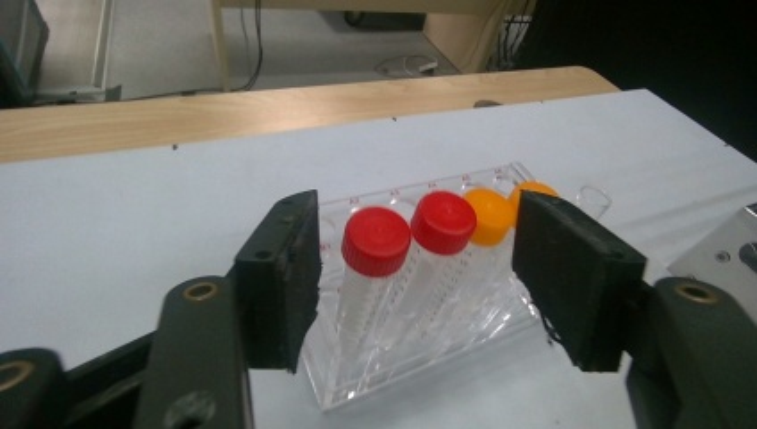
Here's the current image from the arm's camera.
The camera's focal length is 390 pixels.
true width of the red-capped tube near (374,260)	1.9 centimetres
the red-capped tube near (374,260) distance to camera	11.5 centimetres
